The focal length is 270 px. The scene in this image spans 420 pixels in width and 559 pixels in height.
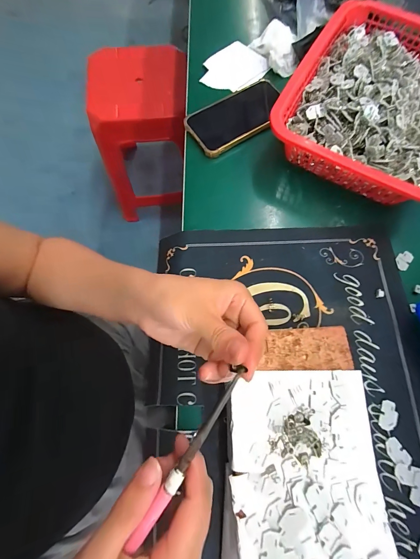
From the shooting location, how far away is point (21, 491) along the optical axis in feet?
1.017

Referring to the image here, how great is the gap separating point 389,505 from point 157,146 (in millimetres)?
1330

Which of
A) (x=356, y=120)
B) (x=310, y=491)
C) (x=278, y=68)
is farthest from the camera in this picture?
(x=278, y=68)

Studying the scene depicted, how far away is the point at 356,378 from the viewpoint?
231 mm

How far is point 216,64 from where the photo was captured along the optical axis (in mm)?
404

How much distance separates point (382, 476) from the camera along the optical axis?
0.833 ft

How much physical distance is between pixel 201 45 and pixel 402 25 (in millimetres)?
477

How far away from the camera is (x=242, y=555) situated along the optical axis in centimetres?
20.9

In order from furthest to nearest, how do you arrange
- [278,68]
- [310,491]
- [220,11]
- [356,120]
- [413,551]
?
[220,11] > [278,68] > [356,120] > [413,551] > [310,491]

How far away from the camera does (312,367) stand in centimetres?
23.8

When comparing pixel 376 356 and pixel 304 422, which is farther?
pixel 376 356

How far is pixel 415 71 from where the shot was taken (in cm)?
31.9

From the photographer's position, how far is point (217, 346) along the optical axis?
0.176m

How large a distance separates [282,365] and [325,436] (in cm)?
6.2

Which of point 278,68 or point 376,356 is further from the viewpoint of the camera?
point 278,68

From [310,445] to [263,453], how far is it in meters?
0.037

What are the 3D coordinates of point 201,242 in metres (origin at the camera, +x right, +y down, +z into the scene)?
(-0.008, -0.048, 0.324)

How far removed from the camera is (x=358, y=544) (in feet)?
0.668

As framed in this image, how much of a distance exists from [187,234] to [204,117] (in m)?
0.188

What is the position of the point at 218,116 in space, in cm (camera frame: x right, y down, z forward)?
(1.5, -24.2, 37.5)

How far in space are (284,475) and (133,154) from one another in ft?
4.412

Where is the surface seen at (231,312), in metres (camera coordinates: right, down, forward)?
(0.019, 0.024, 0.211)

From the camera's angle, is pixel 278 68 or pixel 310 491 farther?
pixel 278 68
